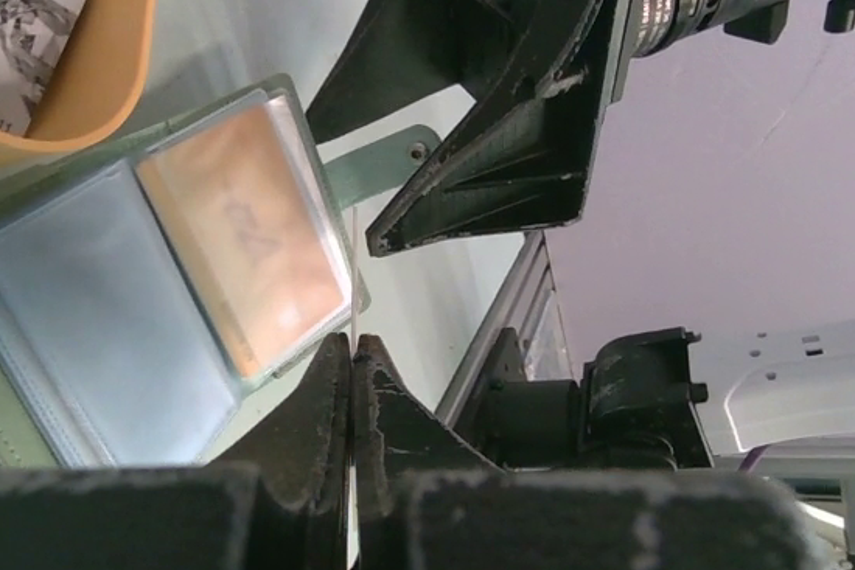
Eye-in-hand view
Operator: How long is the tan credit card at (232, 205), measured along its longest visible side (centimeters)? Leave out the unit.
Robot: 8.7
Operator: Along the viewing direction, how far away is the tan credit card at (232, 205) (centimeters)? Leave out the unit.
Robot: 23.3
